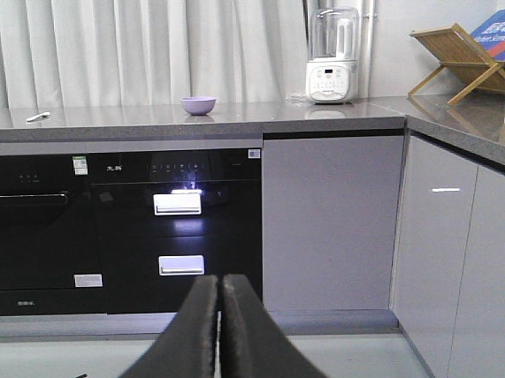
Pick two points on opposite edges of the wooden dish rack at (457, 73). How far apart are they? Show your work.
Actual size ≈ 25.4 cm
Edges: (457, 24), (457, 102)
Size in the image = 102 − 24 = 78 px
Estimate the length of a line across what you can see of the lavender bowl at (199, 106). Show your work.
Actual size ≈ 11.4 cm
Edges: (182, 106), (214, 106)
Size in the image = 214 − 182 = 32 px
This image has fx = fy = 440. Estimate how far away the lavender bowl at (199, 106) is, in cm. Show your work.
Distance from the camera = focal length × actual size ÷ size in the image = 440 × 11.4 ÷ 32 = 156.8 cm
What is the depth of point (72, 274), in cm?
161.0
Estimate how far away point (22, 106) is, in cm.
204.7
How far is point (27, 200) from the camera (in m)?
1.498
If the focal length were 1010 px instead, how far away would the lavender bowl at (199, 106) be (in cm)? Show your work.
Distance from the camera = focal length × actual size ÷ size in the image = 1010 × 11.4 ÷ 32 = 359.8 cm
